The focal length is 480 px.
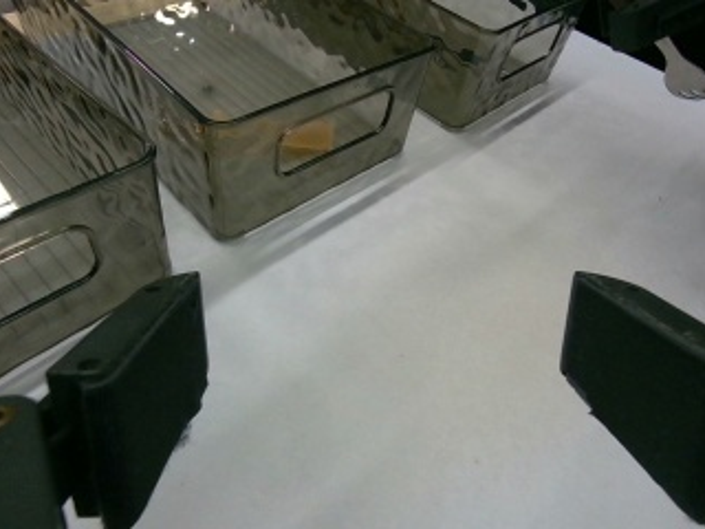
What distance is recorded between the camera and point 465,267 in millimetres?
273

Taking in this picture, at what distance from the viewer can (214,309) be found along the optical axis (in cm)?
23.1

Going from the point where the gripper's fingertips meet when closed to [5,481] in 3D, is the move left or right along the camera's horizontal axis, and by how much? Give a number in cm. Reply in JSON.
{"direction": "left", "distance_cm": 4.6}

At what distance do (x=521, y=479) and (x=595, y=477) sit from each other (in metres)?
0.04

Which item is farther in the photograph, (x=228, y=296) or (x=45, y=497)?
(x=228, y=296)

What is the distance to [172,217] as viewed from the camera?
0.26 meters

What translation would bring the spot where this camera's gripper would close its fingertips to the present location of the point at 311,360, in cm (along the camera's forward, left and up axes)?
(10.8, 2.7, -3.7)

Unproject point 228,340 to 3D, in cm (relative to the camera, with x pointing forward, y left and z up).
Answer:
(22.2, 5.8, -3.5)

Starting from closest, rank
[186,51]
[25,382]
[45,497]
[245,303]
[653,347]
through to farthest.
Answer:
[45,497], [653,347], [25,382], [245,303], [186,51]

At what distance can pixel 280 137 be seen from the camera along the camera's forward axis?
0.748ft

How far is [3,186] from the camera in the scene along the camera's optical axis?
254 mm

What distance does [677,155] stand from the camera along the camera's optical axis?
1.273ft

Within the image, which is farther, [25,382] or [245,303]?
[245,303]

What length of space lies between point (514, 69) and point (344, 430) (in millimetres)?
297

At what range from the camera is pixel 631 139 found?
392mm

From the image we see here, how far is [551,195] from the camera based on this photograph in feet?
1.07

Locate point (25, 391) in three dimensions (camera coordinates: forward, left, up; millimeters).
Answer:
(191, 133, -51)

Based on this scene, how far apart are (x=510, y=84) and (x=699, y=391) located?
1.161ft

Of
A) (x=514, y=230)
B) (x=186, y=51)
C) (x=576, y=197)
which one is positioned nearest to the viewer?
(x=514, y=230)

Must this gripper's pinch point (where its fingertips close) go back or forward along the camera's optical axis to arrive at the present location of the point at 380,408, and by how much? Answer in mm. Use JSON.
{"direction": "forward", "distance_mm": 98}

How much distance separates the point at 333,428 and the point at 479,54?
252 millimetres

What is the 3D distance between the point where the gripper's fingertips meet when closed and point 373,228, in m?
0.17

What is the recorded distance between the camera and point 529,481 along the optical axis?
0.20m

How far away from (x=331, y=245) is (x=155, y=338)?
196 mm

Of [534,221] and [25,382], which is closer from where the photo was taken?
[25,382]

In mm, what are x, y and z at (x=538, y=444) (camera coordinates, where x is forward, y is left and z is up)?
(212, -83, -80)

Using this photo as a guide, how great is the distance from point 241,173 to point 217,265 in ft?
0.17
